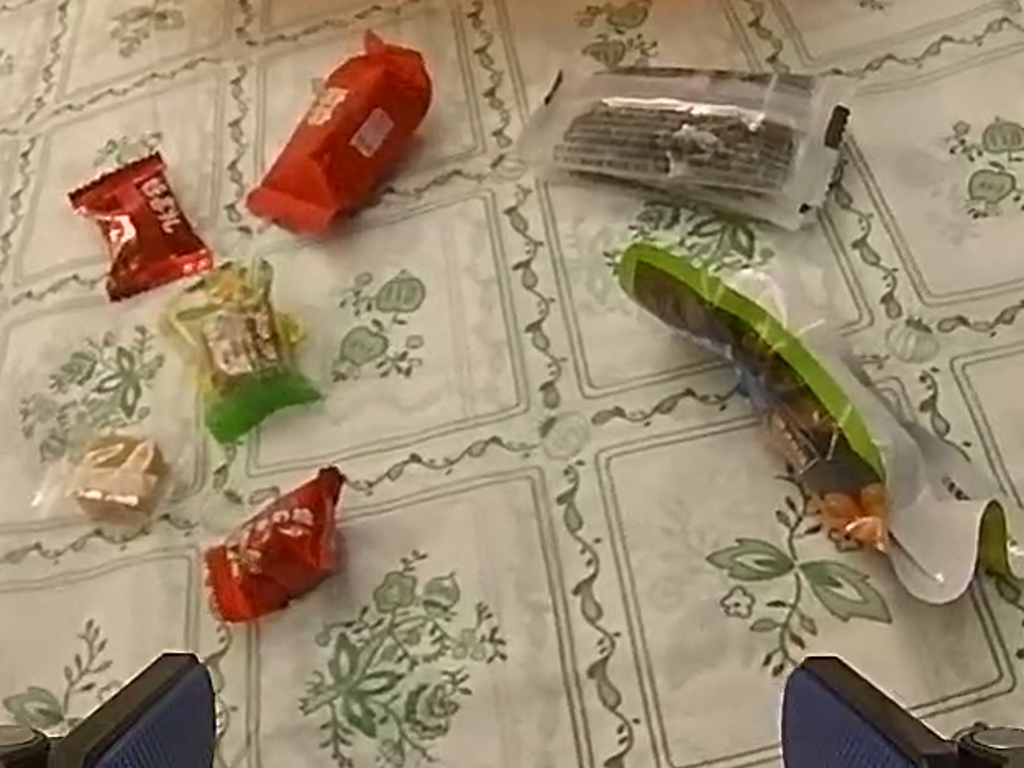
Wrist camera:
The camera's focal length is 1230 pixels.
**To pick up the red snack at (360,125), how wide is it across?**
3.1 centimeters

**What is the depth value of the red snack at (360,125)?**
35.1 centimeters

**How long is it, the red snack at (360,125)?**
6.4 centimeters

